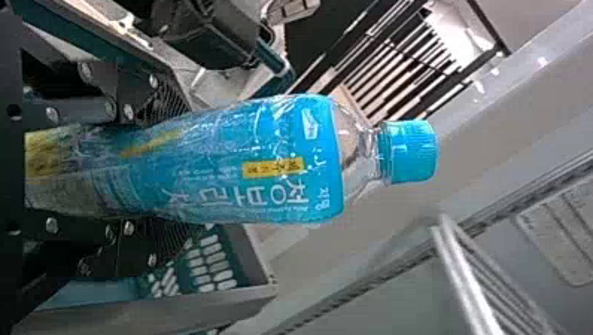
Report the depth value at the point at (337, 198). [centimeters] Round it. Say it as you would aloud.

Eleven centimetres

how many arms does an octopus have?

Eight arms

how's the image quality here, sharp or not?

A bit soft and grainy

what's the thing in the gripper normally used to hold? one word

Drinks

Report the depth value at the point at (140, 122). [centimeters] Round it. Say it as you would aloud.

Fourteen centimetres

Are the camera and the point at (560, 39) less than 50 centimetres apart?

Yes

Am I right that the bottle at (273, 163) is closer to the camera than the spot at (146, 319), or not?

Yes

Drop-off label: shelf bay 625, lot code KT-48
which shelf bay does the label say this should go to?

The label says shelf bay 625.

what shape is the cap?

Short ridged cylinder

